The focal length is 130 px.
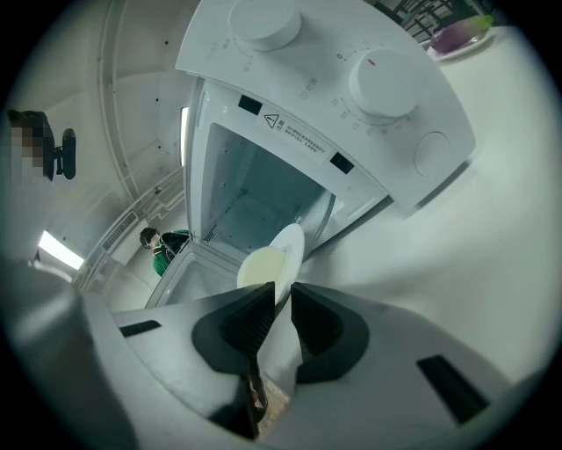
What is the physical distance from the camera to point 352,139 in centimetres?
7.5

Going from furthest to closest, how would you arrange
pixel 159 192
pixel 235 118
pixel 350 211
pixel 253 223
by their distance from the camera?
pixel 159 192
pixel 253 223
pixel 350 211
pixel 235 118

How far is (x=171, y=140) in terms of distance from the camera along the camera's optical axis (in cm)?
219.0

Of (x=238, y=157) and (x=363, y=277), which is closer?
(x=363, y=277)

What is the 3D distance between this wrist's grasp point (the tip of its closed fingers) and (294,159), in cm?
11.5

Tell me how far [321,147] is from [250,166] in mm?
331

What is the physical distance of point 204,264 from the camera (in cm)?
28.1

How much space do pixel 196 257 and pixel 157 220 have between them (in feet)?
11.161

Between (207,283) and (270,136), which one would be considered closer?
(270,136)

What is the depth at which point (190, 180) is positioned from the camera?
174 mm

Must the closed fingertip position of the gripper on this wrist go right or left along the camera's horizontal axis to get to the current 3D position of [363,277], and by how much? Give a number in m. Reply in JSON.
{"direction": "right", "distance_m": 0.099}

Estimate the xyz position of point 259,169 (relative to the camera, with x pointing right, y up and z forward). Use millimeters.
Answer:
(-70, 159, 417)

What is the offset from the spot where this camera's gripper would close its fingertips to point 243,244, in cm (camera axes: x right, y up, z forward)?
(-9.9, -2.4, 25.8)

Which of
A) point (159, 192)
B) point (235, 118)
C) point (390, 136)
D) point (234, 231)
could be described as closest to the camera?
point (390, 136)

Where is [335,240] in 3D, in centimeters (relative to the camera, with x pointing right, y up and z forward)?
(8.9, -3.7, 20.8)

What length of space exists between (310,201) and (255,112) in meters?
0.194

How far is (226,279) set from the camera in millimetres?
291

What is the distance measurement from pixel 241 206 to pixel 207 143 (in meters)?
0.315

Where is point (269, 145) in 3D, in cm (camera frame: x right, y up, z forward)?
(-1.2, 7.2, 12.2)

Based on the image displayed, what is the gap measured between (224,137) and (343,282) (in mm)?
249

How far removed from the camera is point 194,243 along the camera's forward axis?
0.293 meters

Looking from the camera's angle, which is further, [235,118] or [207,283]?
[207,283]

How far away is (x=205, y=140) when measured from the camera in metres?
0.129

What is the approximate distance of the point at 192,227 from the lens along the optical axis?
0.867 ft

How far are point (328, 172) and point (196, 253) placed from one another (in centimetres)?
32.7

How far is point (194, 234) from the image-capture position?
28.5 cm

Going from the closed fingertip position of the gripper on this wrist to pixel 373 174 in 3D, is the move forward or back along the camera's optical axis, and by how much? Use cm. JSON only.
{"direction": "back", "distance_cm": 2.1}
